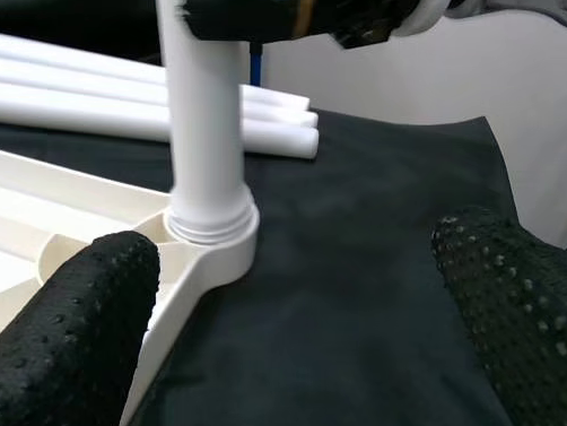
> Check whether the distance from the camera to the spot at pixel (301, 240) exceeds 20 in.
No.
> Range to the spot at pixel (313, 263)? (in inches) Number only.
12.7
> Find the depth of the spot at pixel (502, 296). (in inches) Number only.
3.2
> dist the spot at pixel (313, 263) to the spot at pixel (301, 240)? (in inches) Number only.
1.0
